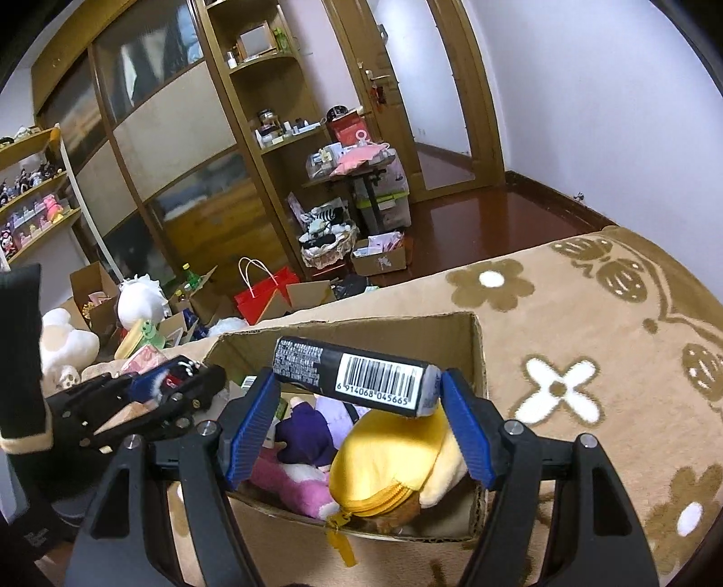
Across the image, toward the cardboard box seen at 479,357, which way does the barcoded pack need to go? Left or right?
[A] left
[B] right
B
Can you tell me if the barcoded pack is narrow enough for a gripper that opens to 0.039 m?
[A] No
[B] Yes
B
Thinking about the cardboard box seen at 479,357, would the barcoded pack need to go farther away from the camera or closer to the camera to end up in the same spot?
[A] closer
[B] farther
B
